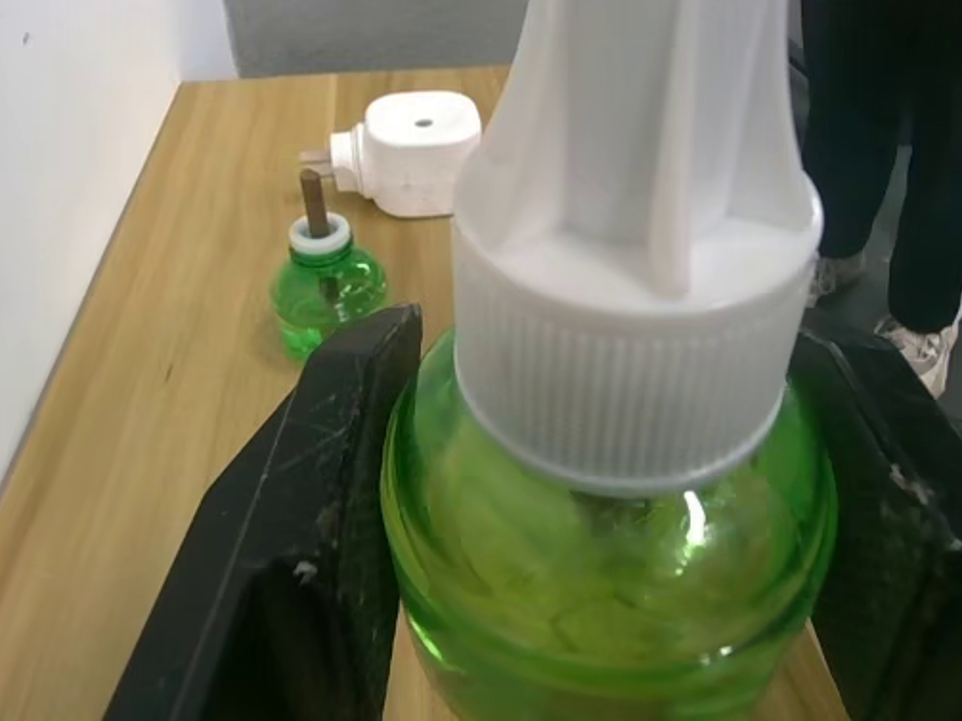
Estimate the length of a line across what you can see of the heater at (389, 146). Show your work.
Real size ≈ 5.9 cm
Edges: (369, 198), (412, 91)
Apparent size = √((412 - 369)² + (198 - 91)²) = 115 px
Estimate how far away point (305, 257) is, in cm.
26.8
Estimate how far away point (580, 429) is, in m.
0.056
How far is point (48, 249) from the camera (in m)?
0.284
